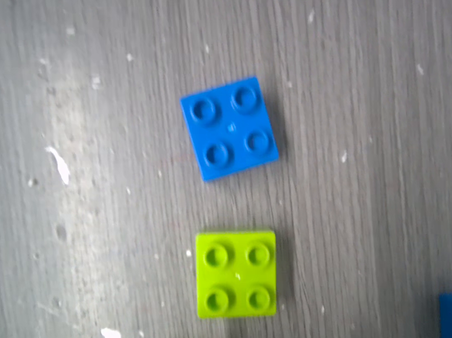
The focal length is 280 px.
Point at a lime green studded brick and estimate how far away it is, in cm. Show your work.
Position in the image: (235, 267)
Edges: (196, 275), (275, 273)
Apparent size = √((275 − 196)² + (275 − 273)²) = 79 px
True size ≈ 3.1 cm
Depth = focal length × true size / apparent size = 280 × 3.1 / 79 = 11.0 cm
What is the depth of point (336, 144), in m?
0.132
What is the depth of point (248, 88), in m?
0.106
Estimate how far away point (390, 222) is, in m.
0.136
